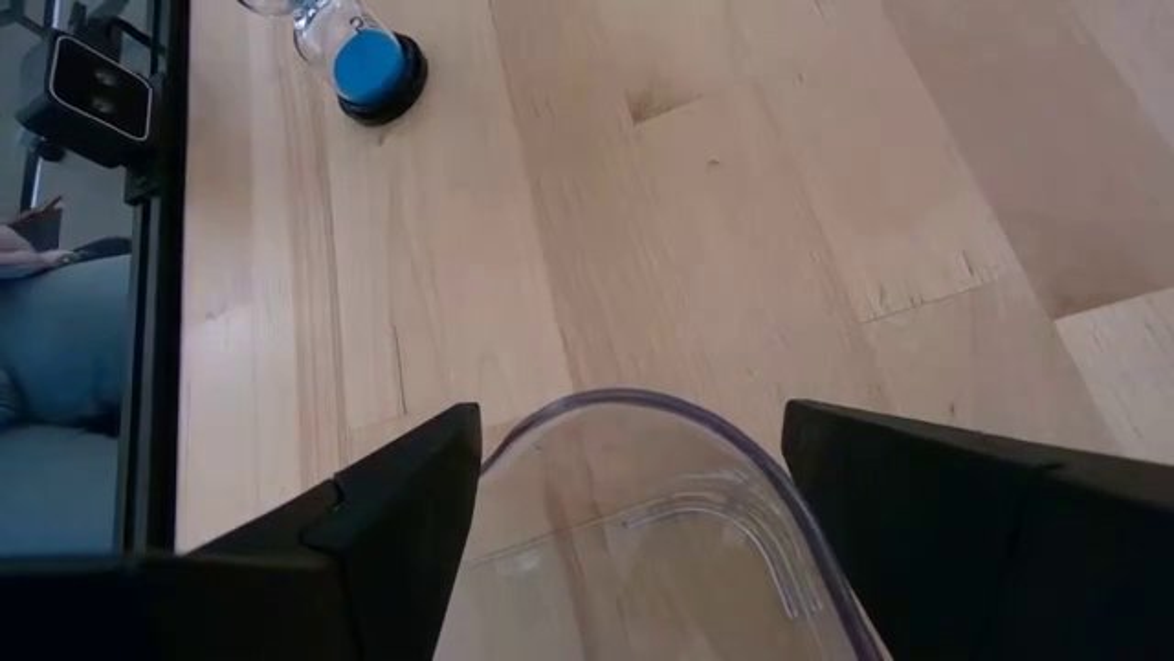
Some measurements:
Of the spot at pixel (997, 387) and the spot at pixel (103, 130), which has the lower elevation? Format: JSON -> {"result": "spot at pixel (997, 387)"}
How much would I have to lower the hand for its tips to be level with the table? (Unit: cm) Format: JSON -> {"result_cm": 9}
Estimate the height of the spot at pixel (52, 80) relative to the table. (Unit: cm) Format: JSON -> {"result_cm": 6}
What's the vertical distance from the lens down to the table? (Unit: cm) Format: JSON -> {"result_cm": 19}
